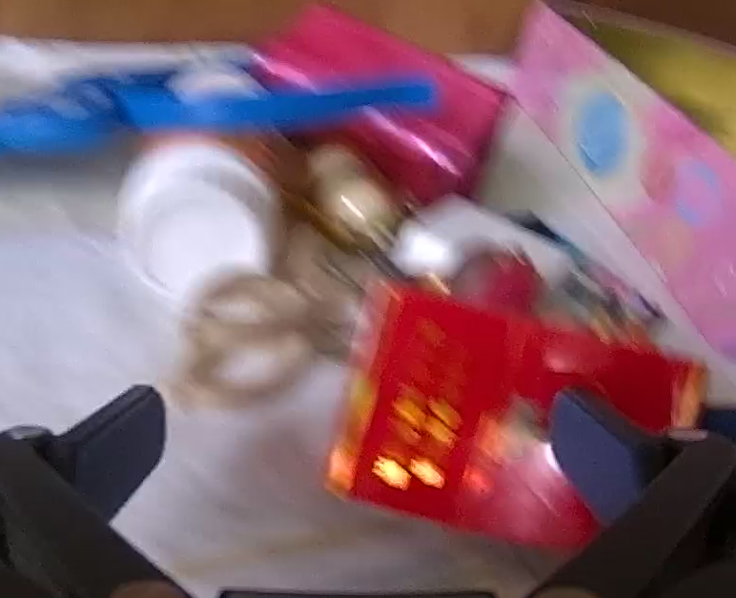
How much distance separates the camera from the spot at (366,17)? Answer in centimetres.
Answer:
around 46.8 cm
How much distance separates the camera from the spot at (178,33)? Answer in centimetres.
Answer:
around 42.2 cm
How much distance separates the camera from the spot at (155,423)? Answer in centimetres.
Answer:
around 12.8 cm
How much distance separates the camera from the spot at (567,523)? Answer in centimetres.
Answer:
around 15.4 cm
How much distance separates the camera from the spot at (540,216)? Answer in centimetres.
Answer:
around 33.3 cm
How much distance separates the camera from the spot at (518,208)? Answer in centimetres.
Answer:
around 33.7 cm
